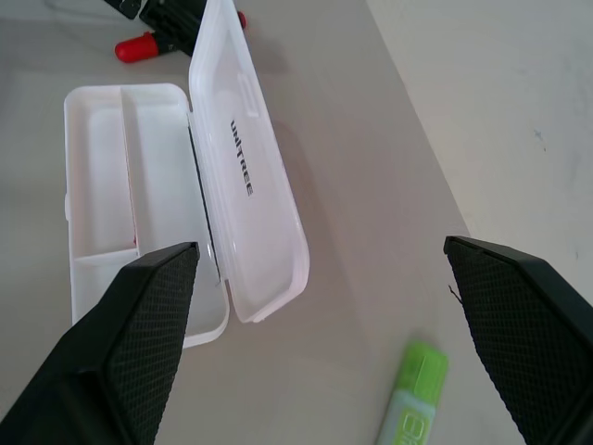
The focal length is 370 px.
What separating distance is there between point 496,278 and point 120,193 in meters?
0.245

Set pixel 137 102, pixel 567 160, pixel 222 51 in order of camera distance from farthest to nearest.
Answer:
pixel 567 160, pixel 137 102, pixel 222 51

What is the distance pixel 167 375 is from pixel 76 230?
0.658 ft

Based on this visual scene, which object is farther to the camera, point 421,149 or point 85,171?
point 421,149

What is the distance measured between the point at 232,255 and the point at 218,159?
0.069m

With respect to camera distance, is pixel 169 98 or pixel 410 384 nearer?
pixel 410 384

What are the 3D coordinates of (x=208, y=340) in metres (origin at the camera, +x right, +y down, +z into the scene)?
(-0.050, 0.072, 0.222)

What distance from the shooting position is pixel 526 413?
0.068 metres

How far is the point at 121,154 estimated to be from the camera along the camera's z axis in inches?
10.59

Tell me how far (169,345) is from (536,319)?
0.073 metres

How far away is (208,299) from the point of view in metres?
0.237

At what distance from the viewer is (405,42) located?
1.328 feet

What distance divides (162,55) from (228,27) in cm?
14.6

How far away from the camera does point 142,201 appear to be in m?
0.256

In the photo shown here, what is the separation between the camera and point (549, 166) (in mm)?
358

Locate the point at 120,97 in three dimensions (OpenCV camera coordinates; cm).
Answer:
(-13.1, -9.6, 27.7)

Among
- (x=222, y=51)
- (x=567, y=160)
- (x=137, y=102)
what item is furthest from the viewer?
(x=567, y=160)

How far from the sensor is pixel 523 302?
0.070m

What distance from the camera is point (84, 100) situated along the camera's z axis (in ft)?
0.893

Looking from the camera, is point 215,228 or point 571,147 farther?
point 571,147

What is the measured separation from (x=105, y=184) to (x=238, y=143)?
111 millimetres

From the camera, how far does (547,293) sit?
65mm

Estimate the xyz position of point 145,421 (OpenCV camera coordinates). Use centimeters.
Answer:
(-2.7, 3.6, 6.6)
